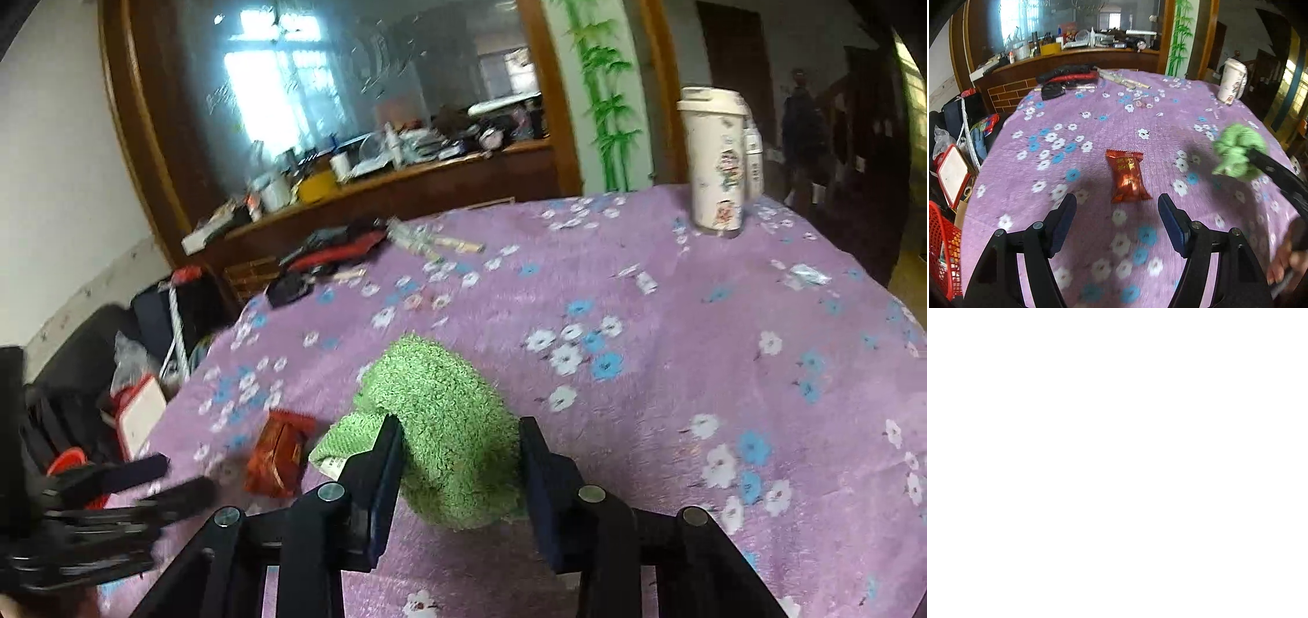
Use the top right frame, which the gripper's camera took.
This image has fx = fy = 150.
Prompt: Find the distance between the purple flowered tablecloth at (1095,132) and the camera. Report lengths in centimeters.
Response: 26.0cm

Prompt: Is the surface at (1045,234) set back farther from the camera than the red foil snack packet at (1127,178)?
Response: no

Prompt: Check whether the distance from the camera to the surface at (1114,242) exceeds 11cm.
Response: yes

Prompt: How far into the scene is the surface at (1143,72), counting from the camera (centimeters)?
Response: 51.8cm

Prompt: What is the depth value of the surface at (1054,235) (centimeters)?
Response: 6.5cm

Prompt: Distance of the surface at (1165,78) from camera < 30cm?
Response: no

